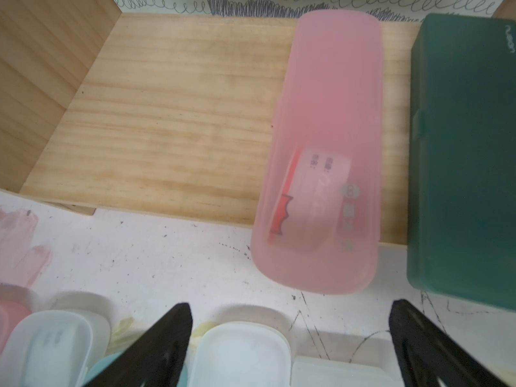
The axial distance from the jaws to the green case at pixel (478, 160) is 0.062 m.
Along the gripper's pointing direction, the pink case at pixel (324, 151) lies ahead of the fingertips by 0.077 m.
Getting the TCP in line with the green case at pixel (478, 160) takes 0.113 m to the right and 0.044 m up.
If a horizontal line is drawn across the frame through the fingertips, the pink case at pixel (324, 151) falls above it.
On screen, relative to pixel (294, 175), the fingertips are lower.
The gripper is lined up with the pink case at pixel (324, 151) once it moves 0.023 m to the right and 0.045 m up.
